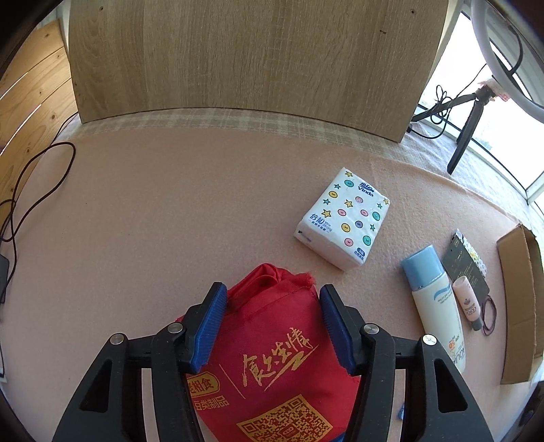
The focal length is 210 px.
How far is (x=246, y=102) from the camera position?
0.23 metres

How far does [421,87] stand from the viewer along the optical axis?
0.18 meters

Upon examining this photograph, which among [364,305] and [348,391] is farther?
[364,305]

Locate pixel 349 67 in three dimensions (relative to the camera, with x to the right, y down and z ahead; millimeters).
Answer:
(91, -196, 179)

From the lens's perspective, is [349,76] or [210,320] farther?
[349,76]

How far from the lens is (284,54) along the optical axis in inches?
6.93

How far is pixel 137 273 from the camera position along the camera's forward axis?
135 mm

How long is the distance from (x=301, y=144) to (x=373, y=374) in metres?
0.22

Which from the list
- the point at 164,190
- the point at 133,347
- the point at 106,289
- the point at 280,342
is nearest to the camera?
the point at 133,347

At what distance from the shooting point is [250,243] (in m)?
0.16

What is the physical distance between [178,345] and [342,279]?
0.12 metres

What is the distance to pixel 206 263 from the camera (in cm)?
14.7

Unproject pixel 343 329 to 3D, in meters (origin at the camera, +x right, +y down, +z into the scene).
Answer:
(0.028, 0.039, 0.074)

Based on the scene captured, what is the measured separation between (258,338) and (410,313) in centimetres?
14.0

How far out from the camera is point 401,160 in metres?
0.24

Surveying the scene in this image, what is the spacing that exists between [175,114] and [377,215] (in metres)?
0.27

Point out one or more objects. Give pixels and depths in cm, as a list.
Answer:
- white tissue pack (343, 218): 14.3 cm
- red bag (272, 340): 8.8 cm

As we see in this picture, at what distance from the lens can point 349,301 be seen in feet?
0.48
